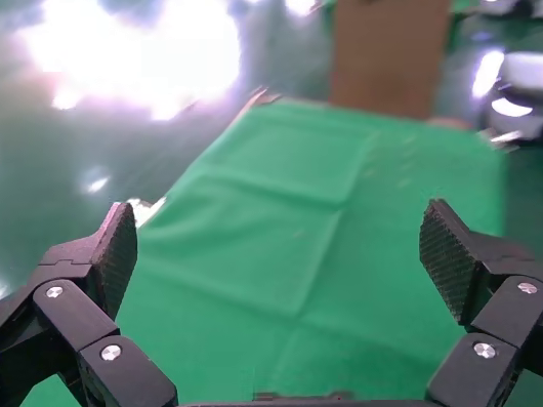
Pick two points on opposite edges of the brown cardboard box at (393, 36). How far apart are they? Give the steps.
Actual span ≈ 33.5 cm
Edges: (334, 27), (445, 45)
Span in the image = √((445 − 334)² + (45 − 27)²) = 112 px
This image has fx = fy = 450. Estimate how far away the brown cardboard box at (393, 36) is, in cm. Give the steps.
Depth = focal length × actual span / span in the image = 450 × 33.5 / 112 = 134.6 cm
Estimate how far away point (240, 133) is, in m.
0.960
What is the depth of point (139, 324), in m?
0.597
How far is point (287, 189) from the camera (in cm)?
82.4
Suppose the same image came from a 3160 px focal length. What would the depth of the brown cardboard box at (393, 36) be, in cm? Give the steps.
Depth = focal length × actual span / span in the image = 3160 × 33.5 / 112 = 945.2 cm
